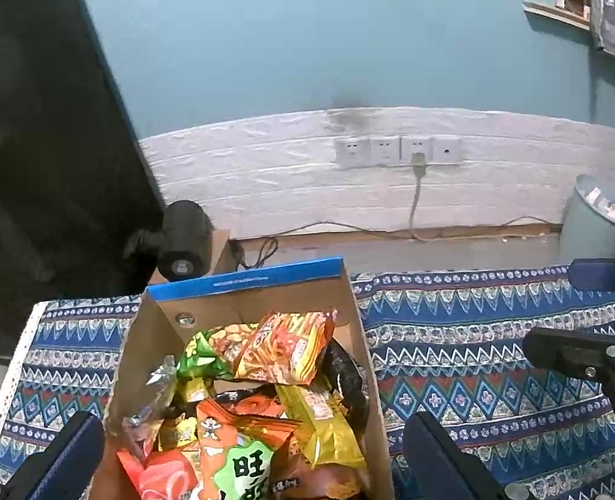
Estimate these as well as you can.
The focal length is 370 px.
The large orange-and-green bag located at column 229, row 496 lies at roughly 0.203 meters from the camera.
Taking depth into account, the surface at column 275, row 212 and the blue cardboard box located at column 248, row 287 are 0.681 meters apart.
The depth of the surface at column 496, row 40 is 0.705 meters.
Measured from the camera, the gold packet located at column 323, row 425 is 0.256 meters away.
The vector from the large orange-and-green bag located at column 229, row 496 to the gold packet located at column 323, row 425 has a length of 0.090 meters.
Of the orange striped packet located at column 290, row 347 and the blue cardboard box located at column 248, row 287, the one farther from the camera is the blue cardboard box.
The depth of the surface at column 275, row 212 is 1.056 meters.
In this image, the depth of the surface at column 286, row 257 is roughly 1.089 meters.
